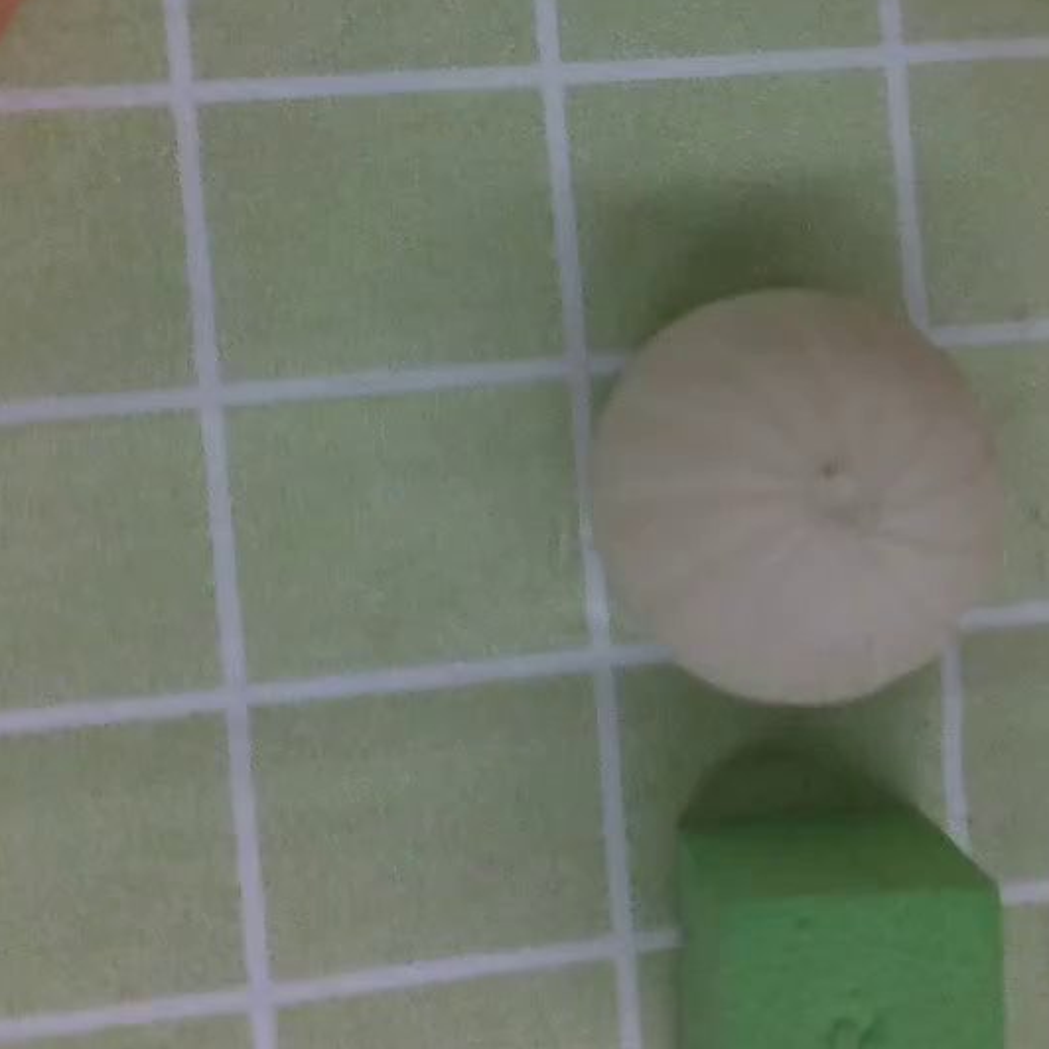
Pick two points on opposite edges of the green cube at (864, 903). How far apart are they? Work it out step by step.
Actual size ≈ 4.0 cm
Edge pixels: (679, 903), (1000, 903)
Size in pixels = 1000 - 679 = 321 px
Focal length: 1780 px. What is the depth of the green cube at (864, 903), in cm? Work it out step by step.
Depth = focal length × actual size / size in pixels = 1780 × 4.0 / 321 = 22.2 cm
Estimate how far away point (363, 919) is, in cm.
23.8
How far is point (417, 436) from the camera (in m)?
0.241
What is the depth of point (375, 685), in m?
0.239
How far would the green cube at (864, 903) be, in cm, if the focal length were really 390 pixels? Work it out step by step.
Depth = focal length × actual size / size in pixels = 390 × 4.0 / 321 = 4.9 cm
